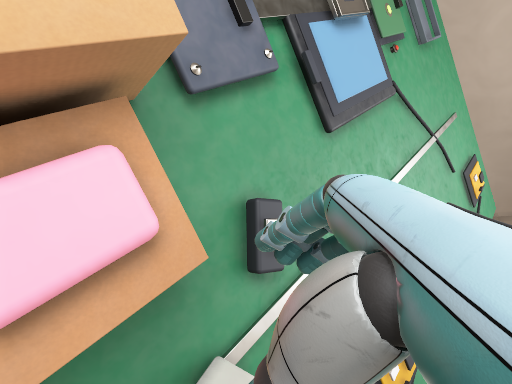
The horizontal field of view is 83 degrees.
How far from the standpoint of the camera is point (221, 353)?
22.38 inches

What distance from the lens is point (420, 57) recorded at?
145.7 centimetres

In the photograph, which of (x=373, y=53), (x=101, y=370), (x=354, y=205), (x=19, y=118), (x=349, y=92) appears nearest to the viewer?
(x=354, y=205)

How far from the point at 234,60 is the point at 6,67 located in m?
0.449

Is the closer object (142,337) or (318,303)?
(318,303)

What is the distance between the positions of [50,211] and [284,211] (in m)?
0.245

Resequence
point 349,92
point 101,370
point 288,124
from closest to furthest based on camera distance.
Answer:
point 101,370 < point 288,124 < point 349,92

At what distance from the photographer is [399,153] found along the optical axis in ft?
3.843

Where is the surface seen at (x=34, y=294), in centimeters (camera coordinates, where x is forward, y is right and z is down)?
(27.8, -21.1, 9.8)

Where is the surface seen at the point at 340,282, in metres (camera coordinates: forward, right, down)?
(0.084, 0.024, 0.026)

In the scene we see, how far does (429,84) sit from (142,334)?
166.8 cm

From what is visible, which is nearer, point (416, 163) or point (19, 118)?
point (19, 118)

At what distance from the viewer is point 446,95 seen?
5.375ft

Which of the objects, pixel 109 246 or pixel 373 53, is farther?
pixel 373 53

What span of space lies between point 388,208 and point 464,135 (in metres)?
2.088

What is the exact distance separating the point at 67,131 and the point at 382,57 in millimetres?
1125

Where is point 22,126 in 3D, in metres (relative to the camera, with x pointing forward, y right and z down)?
(0.321, -0.257, -0.072)

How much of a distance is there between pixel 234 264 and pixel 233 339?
0.148 m

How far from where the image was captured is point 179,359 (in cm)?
51.6

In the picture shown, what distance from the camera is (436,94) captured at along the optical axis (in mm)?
1536

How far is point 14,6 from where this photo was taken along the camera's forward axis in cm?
24.7

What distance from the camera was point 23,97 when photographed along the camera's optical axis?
33.0cm

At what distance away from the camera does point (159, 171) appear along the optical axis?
412mm
